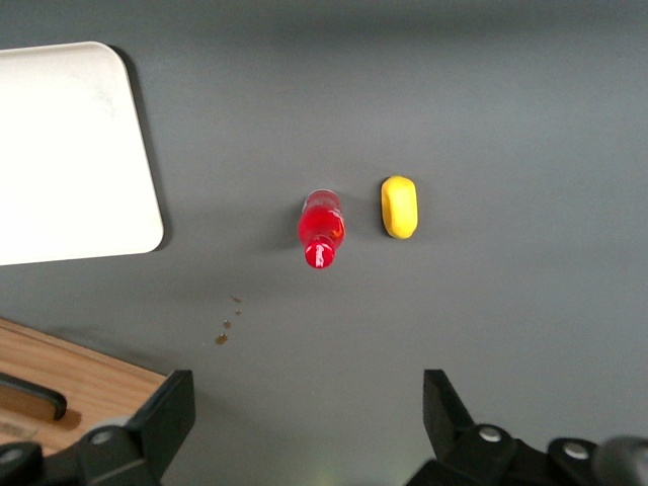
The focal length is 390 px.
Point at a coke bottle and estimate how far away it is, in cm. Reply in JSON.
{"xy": [321, 228], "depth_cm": 38.2}
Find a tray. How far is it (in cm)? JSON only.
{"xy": [72, 153], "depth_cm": 50.0}
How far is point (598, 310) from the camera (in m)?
0.584
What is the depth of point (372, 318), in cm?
58.4
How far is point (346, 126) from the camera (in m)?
0.494
